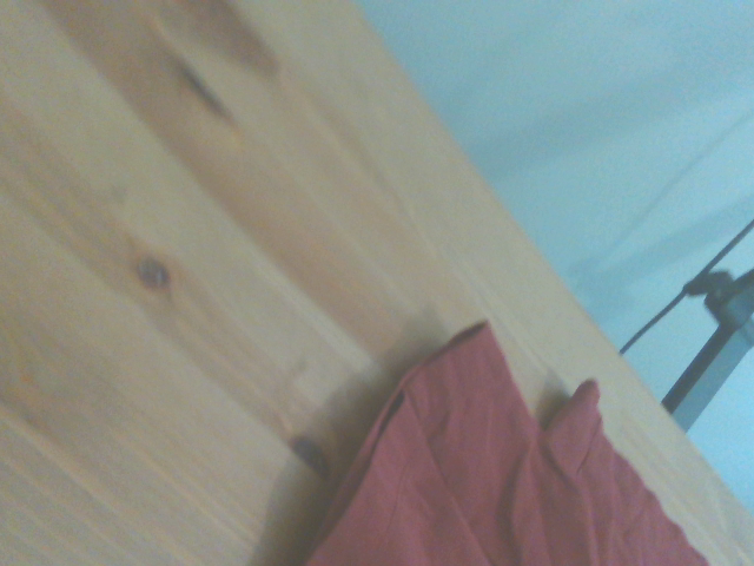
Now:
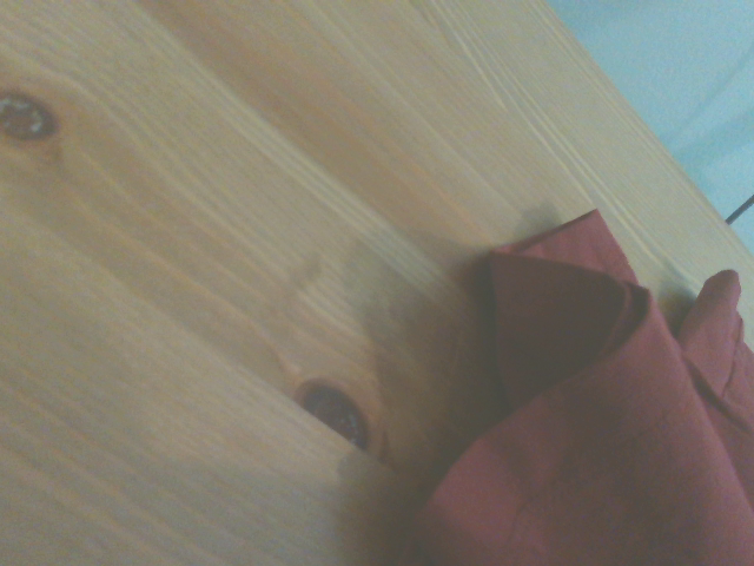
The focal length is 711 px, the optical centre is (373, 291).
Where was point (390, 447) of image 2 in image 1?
[342, 479]
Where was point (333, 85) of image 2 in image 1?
[321, 247]
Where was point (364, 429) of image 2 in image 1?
[327, 467]
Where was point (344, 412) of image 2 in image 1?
[316, 455]
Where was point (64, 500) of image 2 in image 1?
[169, 487]
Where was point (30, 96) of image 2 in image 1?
[157, 263]
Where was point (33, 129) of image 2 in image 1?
[158, 281]
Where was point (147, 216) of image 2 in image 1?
[213, 332]
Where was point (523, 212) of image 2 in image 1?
[442, 331]
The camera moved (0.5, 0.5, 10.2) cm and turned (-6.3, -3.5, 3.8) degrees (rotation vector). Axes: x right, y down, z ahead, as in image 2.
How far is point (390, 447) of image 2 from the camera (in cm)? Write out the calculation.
Match in image 1: (342, 479)
Lens distortion: small
Without the rotation = (342, 479) rotated by (6.3, 3.5, -3.8) degrees = (395, 398)
Shift in y = 398 - 447 = -49 px
Pixels from centre = 398 - 291 = 107 px
Depth = (focal length · move down - pixels from centre · move ahead) / shift = (711 · 0.5 - 107 · 10.2) / (-49) = (355.5 - 1091.4) / (-49) = -735.9 / (-49) = 15.0 cm
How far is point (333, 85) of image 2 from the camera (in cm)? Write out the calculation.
Match in image 1: (321, 247)
Lens distortion: small
Without the rotation = (321, 247) rotated by (6.3, 3.5, -3.8) degrees = (359, 170)
Shift in y = 170 - 85 = 85 px
Pixels from centre = 170 - 291 = -121 px
Depth = (focal length · move down - pixels from centre · move ahead) / shift = (711 · 0.5 - (-121) · 10.2) / 85 = (355.5 - (-1234.2)) / 85 = 1589.7 / 85 = 18.7 cm
